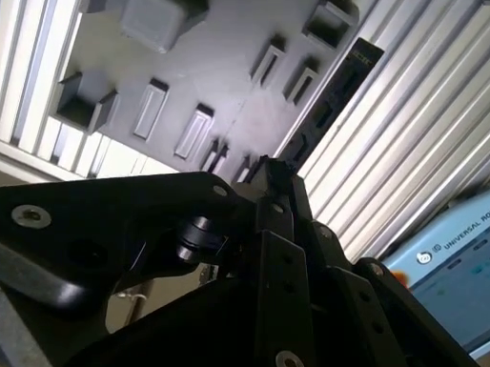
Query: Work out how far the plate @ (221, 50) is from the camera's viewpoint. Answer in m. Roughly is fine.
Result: 0.33 m
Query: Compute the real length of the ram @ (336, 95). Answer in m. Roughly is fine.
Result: 0.05 m
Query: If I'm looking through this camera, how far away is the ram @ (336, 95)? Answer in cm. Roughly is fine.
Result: 15 cm
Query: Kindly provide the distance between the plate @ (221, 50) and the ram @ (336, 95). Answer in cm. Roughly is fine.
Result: 22 cm
